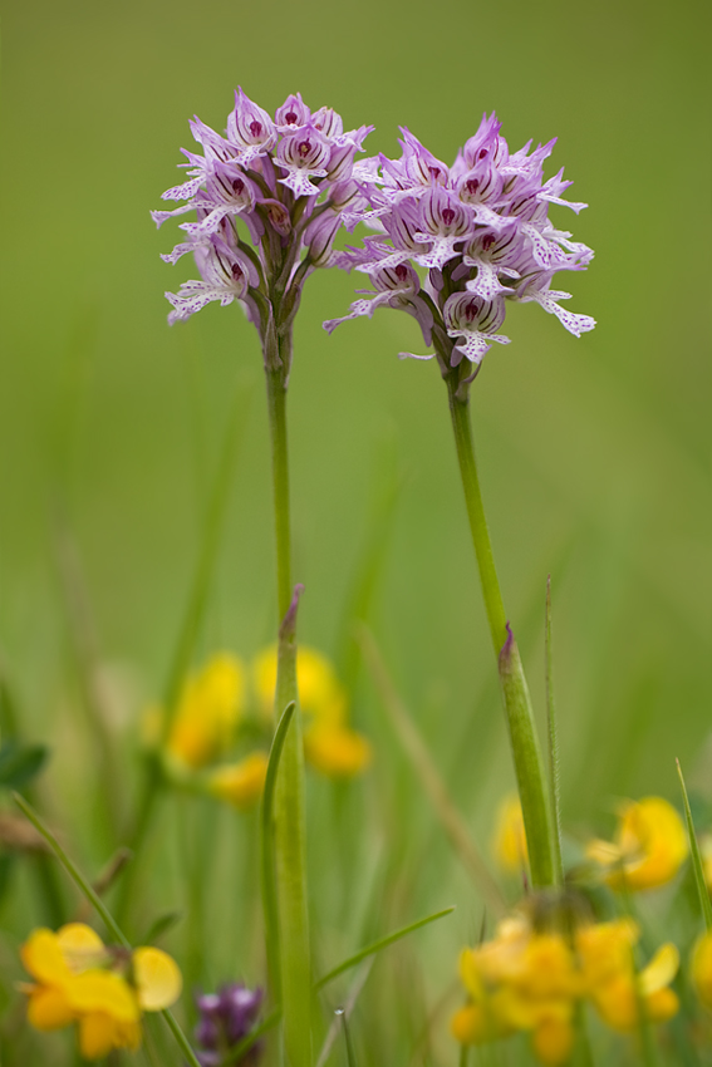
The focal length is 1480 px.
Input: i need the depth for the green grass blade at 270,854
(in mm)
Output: 237
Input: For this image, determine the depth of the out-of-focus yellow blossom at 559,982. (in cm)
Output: 19.1
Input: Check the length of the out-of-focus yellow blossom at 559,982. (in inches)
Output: 1.1
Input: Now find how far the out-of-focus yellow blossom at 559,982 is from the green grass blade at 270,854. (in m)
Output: 0.061
